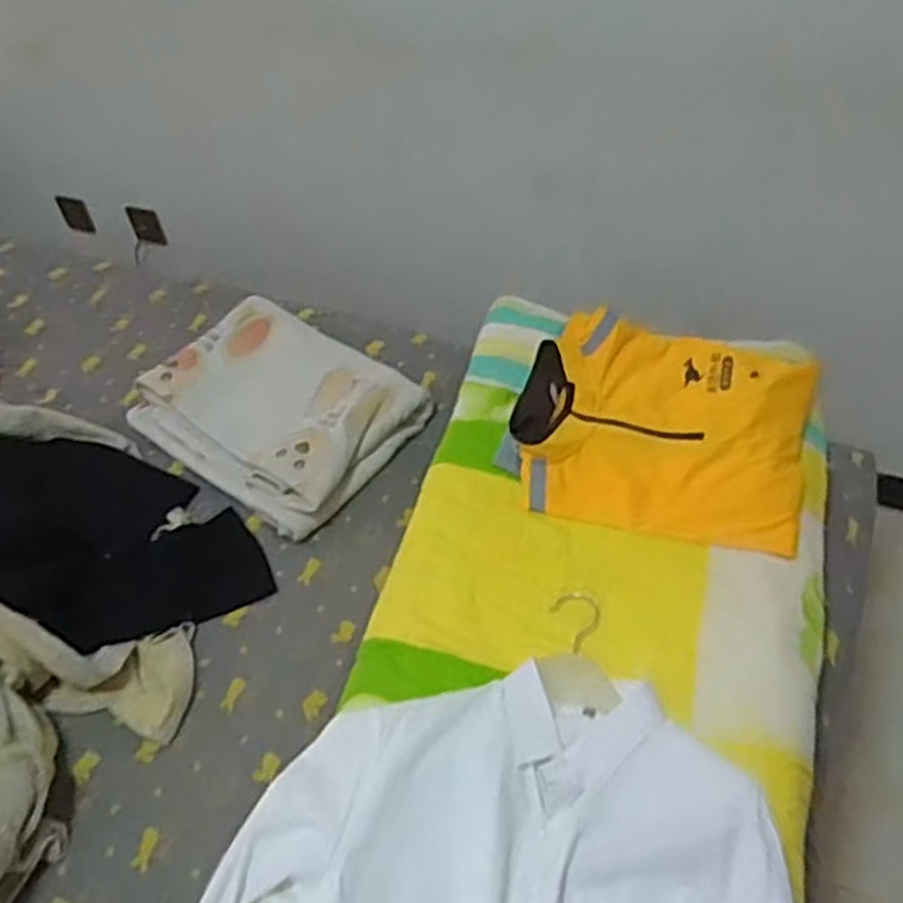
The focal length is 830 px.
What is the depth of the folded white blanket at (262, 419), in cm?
123.5
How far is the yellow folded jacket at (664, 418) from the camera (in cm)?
109.4
